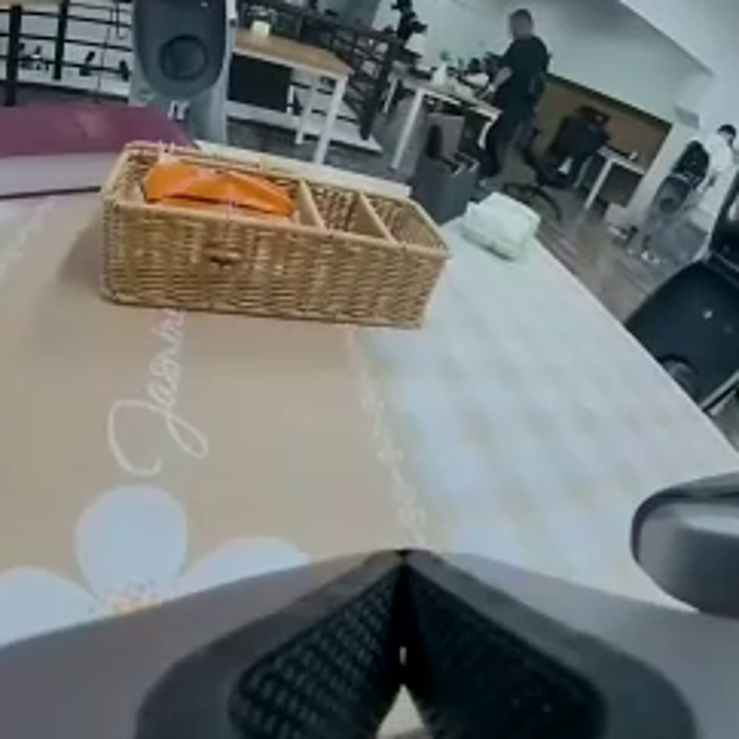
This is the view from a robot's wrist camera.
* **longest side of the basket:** 29.6 centimeters.
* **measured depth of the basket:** 35.9 centimeters.
